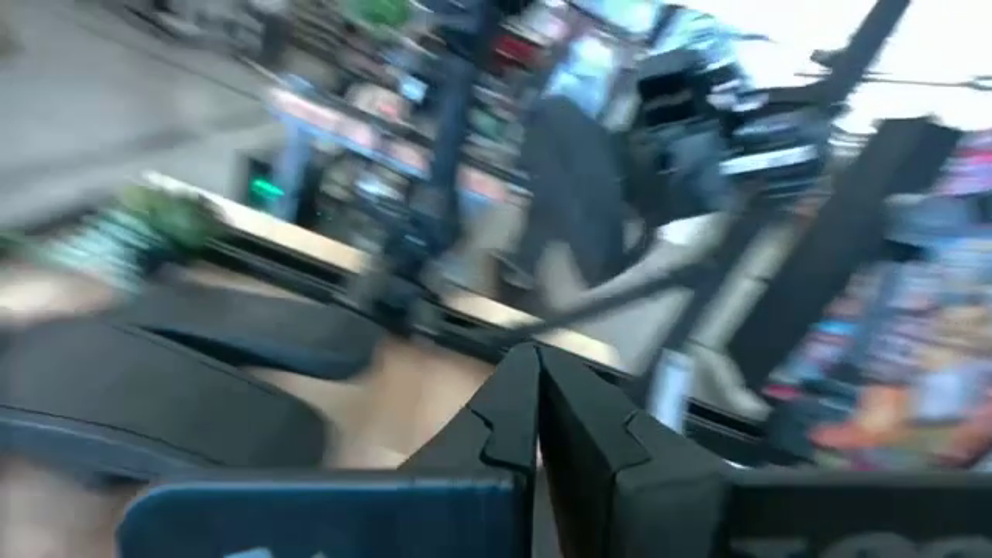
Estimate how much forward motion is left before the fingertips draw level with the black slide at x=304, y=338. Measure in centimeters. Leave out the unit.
28.1
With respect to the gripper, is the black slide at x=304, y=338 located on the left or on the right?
left
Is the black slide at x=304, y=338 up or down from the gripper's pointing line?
down
